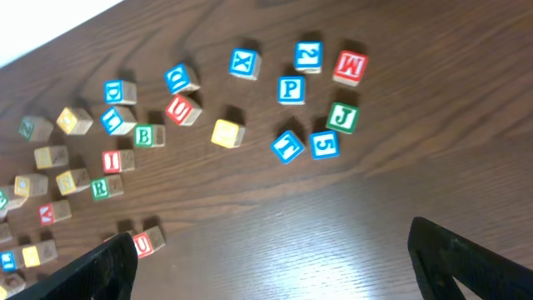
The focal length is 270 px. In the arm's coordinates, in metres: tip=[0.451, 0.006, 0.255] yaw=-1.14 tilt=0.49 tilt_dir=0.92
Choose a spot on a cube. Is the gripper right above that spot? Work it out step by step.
Cube: at (322, 140)
Where the gripper would land: (313, 175)
Offset right in the picture ~ 0.012 m
Offset up in the picture ~ 0.044 m
Picture right, in the arm's axes = (cos(yaw), sin(yaw)) = (cos(-1.14), sin(-1.14)) = (0.418, -0.909)
Picture up, in the arm's axes = (-sin(yaw), cos(yaw)) = (0.909, 0.418)
Move = offset right * picture right + offset up * picture up = 0.012 * (0.418, -0.909) + 0.044 * (0.909, 0.418) = (0.045, 0.007) m
Goal = tip + move = (0.451, 0.006) + (0.045, 0.007) = (0.496, 0.013) m
Distance to move = sqrt(0.045**2 + 0.007**2) = 0.046 m
Lined up (within 0.02 m)? 0.046 >= 0.02, so no
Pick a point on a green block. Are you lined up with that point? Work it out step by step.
Green block: at (343, 117)
Where the gripper would land: (313, 175)
Offset right in the picture ~ 0.035 m
Offset up in the picture ~ 0.070 m
Picture right, in the arm's axes = (cos(yaw), sin(yaw)) = (cos(-1.14), sin(-1.14)) = (0.418, -0.909)
Picture up, in the arm's axes = (-sin(yaw), cos(yaw)) = (0.909, 0.418)
Move = offset right * picture right + offset up * picture up = 0.035 * (0.418, -0.909) + 0.070 * (0.909, 0.418) = (0.078, -0.003) m
Goal = tip + move = (0.451, 0.006) + (0.078, -0.003) = (0.529, 0.003) m
Distance to move = sqrt(0.078**2 + (-0.003)**2) = 0.078 m
Lined up (within 0.02 m)? 0.078 >= 0.02, so no
